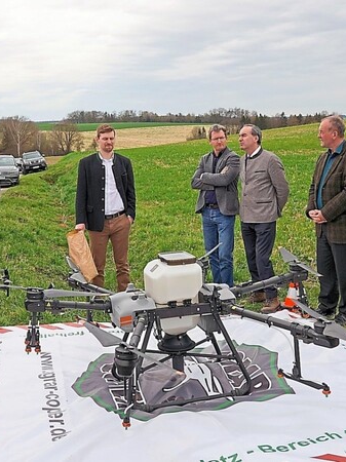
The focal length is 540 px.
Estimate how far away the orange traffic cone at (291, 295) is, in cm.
621.1
